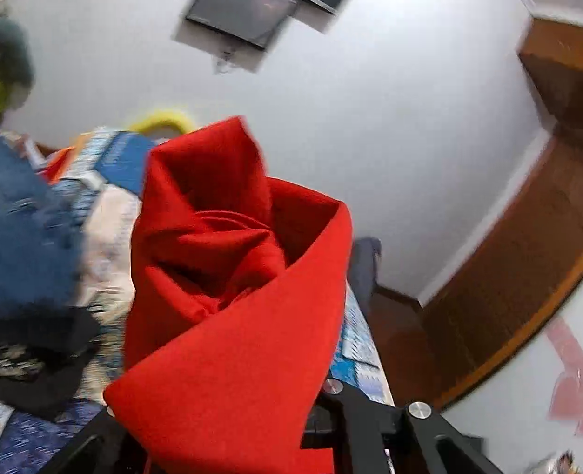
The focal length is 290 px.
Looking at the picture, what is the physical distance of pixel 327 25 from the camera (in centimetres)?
99.3

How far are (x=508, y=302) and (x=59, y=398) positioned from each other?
2.059m

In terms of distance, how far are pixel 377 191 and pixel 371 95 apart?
527mm

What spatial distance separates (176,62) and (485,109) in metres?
1.680

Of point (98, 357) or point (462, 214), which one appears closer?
point (98, 357)

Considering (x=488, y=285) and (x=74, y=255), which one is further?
(x=488, y=285)

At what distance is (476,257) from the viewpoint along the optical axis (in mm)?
1768

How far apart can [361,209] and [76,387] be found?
1523 millimetres

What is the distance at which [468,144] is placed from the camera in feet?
4.688

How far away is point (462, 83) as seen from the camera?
3.963 feet

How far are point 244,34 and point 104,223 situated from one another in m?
0.963

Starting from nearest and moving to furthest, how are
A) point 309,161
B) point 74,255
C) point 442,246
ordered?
point 74,255, point 309,161, point 442,246

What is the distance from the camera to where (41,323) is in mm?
164

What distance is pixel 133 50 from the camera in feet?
2.907

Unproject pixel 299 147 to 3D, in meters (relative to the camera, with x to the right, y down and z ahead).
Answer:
(0.043, -0.426, 1.310)

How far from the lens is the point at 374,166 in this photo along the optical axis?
1.430 meters

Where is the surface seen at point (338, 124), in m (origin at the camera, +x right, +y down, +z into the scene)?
(0.228, -0.536, 1.274)

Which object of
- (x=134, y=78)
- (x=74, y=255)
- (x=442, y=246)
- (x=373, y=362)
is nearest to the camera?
(x=74, y=255)

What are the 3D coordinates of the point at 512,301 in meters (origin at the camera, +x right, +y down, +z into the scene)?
(1.419, 0.374, 1.378)

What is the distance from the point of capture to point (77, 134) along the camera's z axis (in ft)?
3.335

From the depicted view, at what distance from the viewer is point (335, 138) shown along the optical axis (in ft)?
4.307

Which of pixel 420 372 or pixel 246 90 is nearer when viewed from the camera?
pixel 246 90

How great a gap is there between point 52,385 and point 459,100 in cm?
185.2
